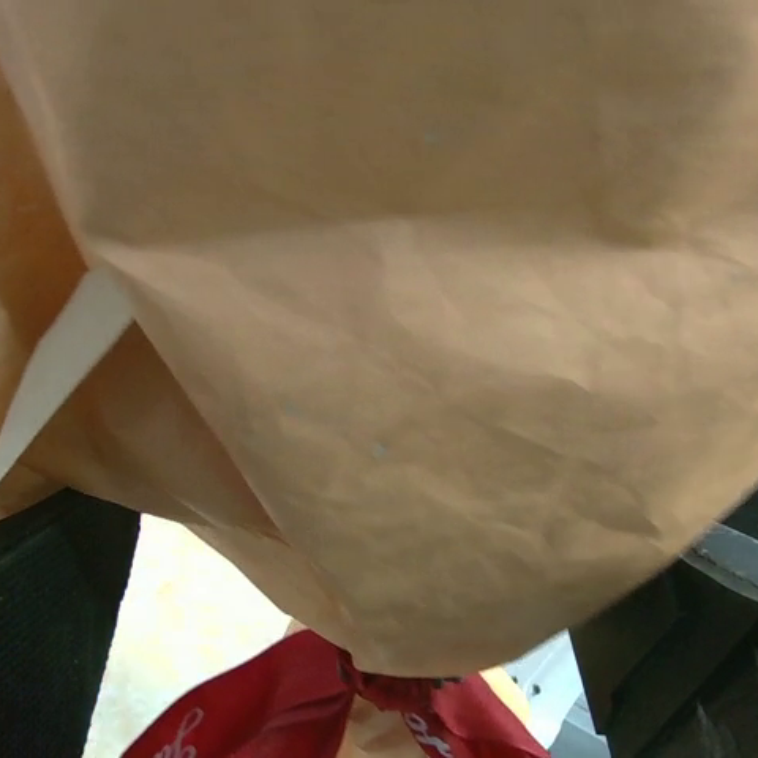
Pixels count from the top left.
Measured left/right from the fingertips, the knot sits 1.2 centimeters right.
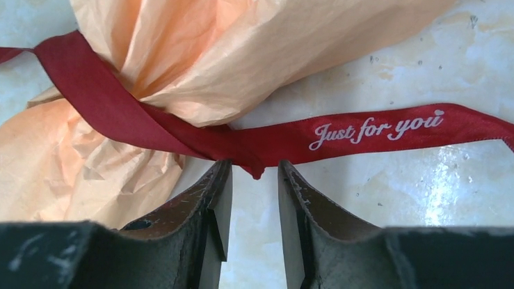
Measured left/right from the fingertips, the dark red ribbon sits 9.6 centimeters right.
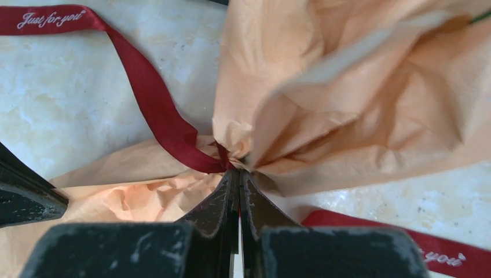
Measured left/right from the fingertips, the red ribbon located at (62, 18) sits 14.8 centimeters left.
